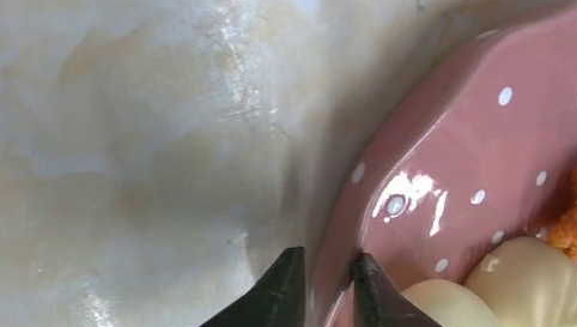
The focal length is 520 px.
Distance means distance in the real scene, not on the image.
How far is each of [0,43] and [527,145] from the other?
0.168m

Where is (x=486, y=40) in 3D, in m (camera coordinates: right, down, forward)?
(0.059, -0.036, 0.152)

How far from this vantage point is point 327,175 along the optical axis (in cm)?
15.9

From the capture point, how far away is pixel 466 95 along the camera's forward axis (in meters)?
0.149

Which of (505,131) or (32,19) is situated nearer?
(32,19)

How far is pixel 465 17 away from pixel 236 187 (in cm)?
8.7

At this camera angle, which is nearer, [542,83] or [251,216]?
[251,216]

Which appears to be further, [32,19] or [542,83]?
[542,83]

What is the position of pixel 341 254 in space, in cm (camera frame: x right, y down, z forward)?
(1.6, 2.8, 15.5)

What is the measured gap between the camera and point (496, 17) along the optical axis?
16.6 cm

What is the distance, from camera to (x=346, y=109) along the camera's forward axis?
0.497 feet

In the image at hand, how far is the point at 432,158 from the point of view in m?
0.166

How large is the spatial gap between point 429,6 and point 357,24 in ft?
0.083

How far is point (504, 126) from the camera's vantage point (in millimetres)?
177

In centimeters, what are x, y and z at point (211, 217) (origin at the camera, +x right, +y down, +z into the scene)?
(-2.1, 1.5, 14.4)

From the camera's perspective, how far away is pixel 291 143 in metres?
0.147

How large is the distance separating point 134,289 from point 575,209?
166 mm

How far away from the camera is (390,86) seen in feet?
0.512

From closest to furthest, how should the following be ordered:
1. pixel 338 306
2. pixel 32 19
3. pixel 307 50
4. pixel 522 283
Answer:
1. pixel 32 19
2. pixel 307 50
3. pixel 338 306
4. pixel 522 283

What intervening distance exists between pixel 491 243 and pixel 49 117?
0.163m

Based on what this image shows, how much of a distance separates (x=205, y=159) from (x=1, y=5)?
2.16 inches

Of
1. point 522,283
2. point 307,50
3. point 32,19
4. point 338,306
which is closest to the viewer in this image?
point 32,19

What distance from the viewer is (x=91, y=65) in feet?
0.373
